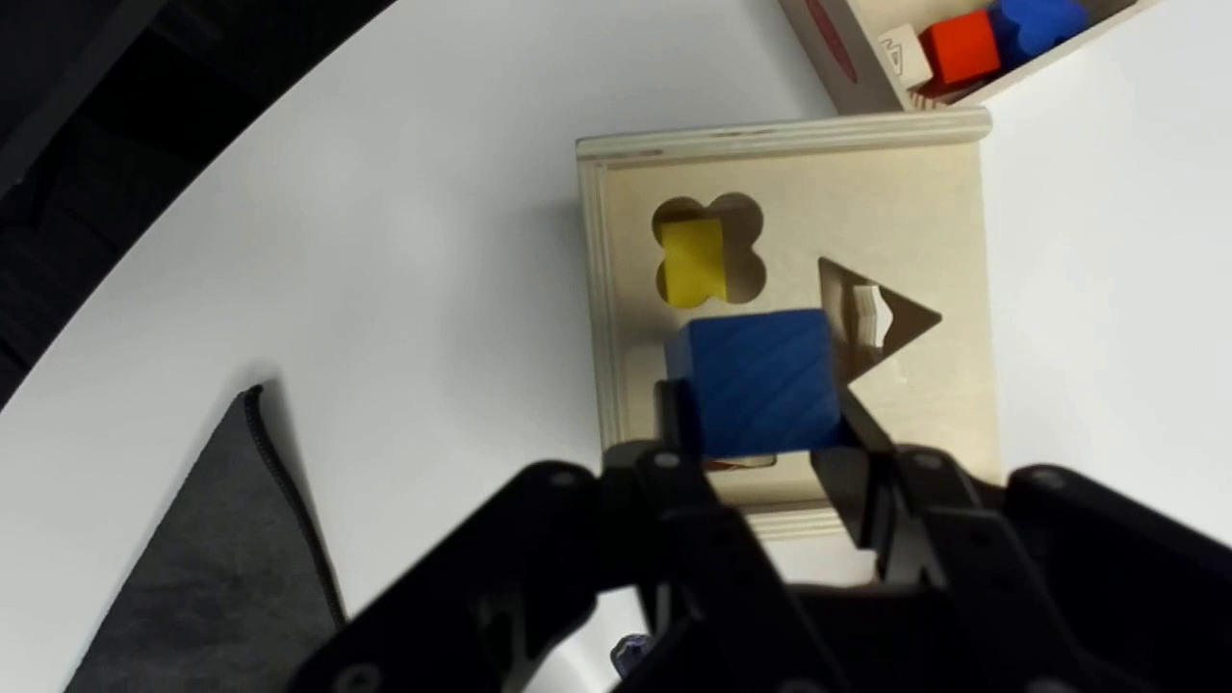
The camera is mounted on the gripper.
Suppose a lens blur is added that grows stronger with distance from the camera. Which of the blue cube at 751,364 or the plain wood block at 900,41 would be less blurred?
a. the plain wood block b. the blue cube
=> b
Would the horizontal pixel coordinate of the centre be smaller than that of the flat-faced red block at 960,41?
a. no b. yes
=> b
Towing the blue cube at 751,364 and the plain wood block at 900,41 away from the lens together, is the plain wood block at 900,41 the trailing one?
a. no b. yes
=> a
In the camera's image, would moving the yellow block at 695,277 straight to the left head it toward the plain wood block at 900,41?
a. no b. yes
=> a
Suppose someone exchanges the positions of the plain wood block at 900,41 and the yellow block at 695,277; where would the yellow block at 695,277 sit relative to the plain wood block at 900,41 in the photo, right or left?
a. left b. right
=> b
